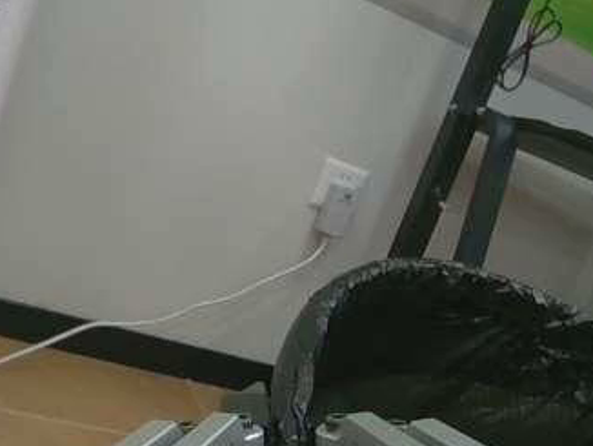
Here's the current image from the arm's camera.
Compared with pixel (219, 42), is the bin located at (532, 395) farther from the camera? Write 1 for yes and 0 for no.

0

